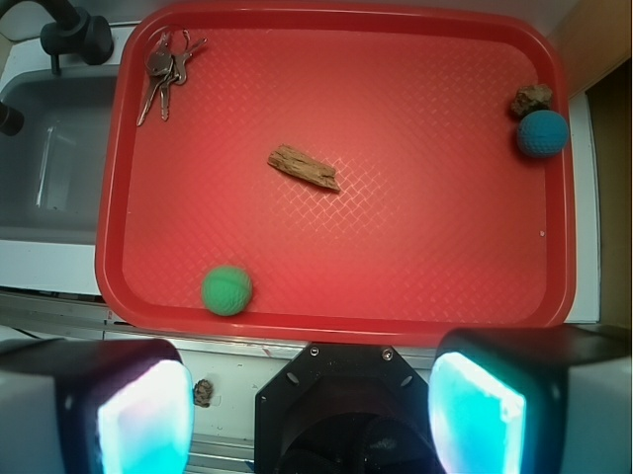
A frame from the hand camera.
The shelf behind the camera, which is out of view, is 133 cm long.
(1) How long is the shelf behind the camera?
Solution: 133 cm
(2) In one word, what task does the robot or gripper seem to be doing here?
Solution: Sorting
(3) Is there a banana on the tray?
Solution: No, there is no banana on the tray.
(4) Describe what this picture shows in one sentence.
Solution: A gripper's camera looks down on a red tray holding a bunch of keys, a piece of wood, a green ball, a blue ball and a small brown lump, with a grey sink to the left.
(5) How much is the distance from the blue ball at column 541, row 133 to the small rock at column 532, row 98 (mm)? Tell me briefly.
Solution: roughly 40 mm
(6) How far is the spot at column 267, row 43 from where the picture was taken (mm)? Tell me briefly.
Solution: Maybe 320 mm.
